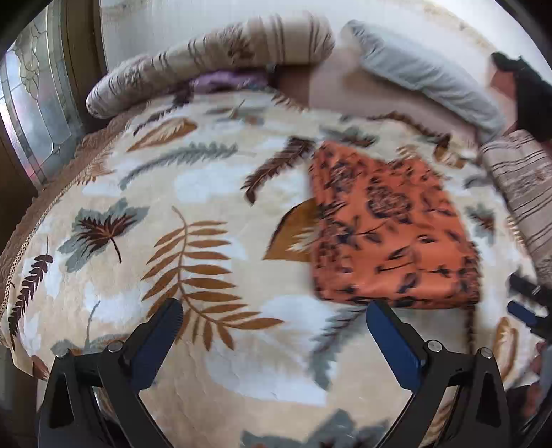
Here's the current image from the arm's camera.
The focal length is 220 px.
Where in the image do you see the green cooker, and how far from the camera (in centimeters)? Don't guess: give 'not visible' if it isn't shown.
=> not visible
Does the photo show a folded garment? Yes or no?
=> yes
